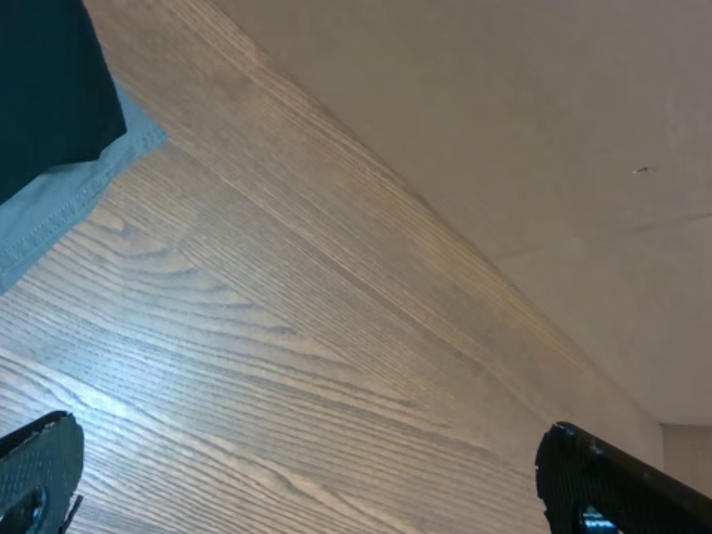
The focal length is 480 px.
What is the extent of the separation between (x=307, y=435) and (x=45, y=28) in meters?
0.374

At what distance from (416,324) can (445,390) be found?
0.307 feet

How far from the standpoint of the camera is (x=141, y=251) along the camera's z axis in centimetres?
37.4

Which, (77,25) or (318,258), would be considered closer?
(77,25)

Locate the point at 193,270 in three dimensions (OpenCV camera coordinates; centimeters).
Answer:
(-13.9, 0.3, 40.2)

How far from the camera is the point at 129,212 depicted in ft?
1.226

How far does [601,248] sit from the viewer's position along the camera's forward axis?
634mm

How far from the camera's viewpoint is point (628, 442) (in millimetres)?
948

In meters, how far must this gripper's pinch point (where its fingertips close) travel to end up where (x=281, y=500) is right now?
0.371

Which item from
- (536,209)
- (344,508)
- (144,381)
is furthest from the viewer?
(536,209)

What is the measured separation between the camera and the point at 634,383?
3.116 ft

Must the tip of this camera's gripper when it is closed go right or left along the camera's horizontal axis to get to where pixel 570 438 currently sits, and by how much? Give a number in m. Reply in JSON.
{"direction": "right", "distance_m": 0.047}

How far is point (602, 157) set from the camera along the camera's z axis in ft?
1.668

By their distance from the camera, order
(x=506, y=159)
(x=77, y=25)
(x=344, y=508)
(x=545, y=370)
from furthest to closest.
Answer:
1. (x=545, y=370)
2. (x=506, y=159)
3. (x=344, y=508)
4. (x=77, y=25)

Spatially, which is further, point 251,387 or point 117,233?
point 251,387

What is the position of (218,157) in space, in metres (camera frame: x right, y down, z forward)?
(-0.129, -0.102, 0.443)

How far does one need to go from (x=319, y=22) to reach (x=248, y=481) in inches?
16.62

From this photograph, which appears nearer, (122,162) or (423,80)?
(122,162)

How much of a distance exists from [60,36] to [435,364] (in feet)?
1.656

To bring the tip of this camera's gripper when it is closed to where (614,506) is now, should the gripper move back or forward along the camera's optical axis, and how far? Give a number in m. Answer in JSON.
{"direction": "back", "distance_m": 0.019}

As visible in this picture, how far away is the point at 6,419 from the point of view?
290 mm

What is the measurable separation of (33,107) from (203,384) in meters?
0.248

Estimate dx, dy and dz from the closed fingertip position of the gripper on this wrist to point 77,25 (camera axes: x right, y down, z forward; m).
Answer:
(-0.135, -0.159, 0.142)

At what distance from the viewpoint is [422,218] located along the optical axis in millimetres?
643

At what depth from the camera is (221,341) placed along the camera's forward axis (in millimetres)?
408

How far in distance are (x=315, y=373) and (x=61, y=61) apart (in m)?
0.338

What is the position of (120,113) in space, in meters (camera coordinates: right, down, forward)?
(-0.143, -0.093, 0.281)
